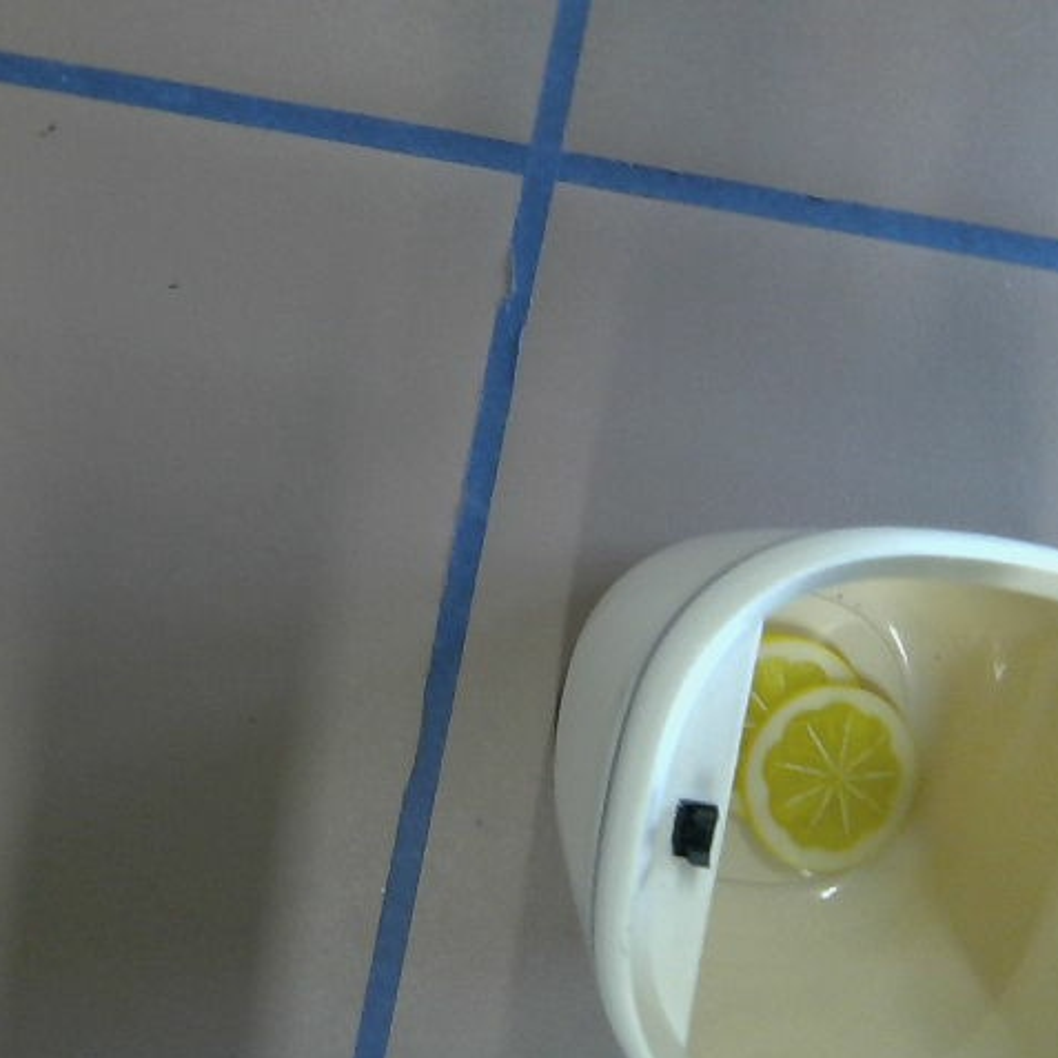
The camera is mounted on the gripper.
> Would the lemon at (828, 781) go between two walls 3 in apart? Reply YES or NO.
YES
